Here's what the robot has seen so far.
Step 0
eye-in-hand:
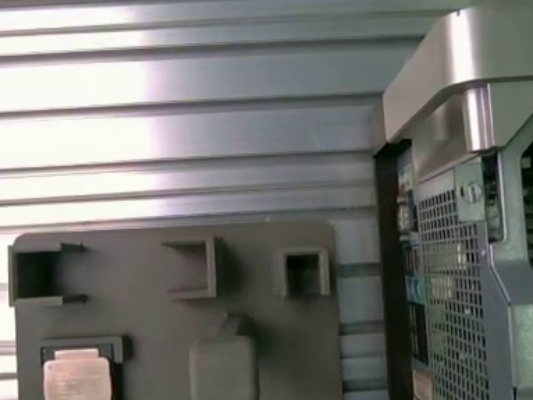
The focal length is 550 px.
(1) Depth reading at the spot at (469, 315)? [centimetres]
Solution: 25.4 centimeters
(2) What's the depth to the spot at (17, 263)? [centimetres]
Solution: 33.7 centimeters
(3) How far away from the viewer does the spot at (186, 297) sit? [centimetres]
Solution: 37.0 centimeters
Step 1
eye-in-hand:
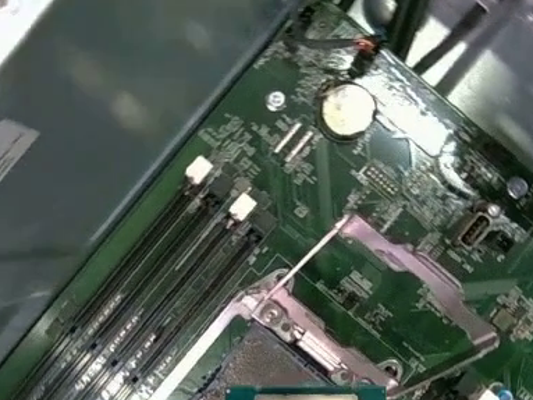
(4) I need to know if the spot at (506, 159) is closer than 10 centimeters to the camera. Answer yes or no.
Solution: No
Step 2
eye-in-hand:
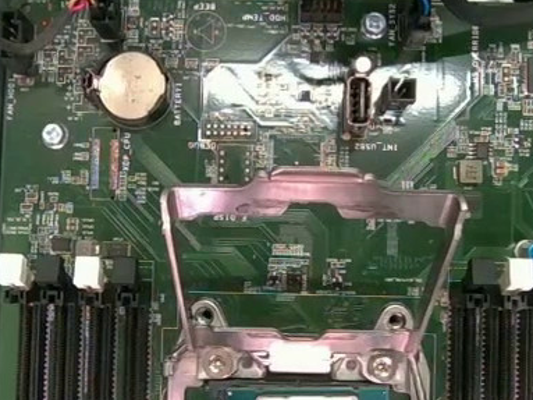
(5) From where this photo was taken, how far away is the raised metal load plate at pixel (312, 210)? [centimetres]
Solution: 16.4 centimeters
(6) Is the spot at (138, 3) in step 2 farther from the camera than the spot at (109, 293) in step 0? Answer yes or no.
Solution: No
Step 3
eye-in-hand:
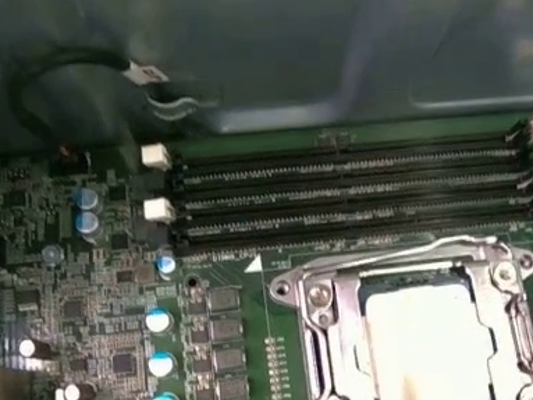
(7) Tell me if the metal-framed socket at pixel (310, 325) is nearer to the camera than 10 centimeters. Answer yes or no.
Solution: No
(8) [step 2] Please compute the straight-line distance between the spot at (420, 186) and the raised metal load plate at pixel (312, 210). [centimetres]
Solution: 3.3 centimeters
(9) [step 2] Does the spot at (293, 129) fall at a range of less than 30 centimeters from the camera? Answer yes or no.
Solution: Yes
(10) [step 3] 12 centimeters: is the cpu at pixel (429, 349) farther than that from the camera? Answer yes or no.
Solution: Yes
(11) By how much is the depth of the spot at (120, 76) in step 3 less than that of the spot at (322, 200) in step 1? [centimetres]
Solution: 4.0 centimeters
